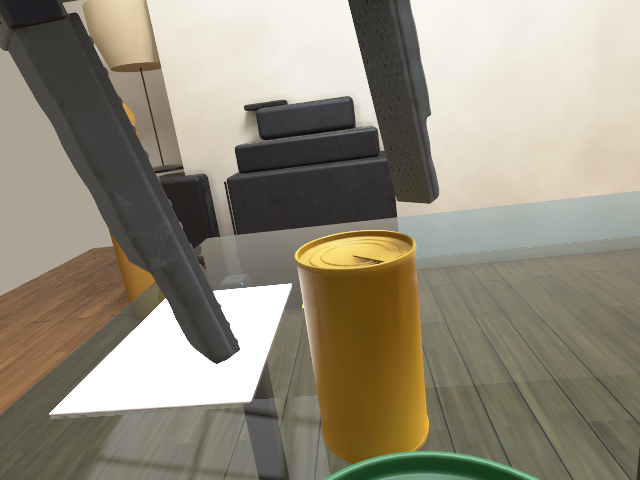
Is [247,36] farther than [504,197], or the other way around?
[504,197]

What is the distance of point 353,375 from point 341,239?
84 mm

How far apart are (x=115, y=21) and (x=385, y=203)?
167.7cm

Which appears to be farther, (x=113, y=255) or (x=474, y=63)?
(x=113, y=255)

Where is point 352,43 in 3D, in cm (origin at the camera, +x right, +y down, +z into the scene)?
(16.7, -100.7, 213.5)

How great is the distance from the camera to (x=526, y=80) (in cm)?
212.5

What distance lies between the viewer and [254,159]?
202.2cm

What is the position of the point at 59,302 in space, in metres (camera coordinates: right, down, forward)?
(-1.721, 0.413, 2.750)

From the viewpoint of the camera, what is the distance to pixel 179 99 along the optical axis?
227.8 centimetres

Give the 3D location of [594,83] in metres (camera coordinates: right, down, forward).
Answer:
(1.389, -0.792, 2.107)

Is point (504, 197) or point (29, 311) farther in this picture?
point (29, 311)

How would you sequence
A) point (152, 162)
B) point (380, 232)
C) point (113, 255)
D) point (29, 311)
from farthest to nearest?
1. point (113, 255)
2. point (152, 162)
3. point (29, 311)
4. point (380, 232)

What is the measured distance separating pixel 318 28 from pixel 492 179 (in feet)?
4.006

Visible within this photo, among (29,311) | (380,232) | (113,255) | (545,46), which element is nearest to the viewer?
(380,232)

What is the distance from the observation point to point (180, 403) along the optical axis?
309 mm

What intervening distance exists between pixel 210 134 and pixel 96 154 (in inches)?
92.01

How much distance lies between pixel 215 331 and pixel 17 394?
6.877ft

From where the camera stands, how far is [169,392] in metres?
0.324

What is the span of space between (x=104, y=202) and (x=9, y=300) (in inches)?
139.02

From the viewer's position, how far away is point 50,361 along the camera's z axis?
197.8 cm

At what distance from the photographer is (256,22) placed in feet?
7.018

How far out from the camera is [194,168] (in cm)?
238.3

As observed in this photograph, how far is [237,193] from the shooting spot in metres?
2.016
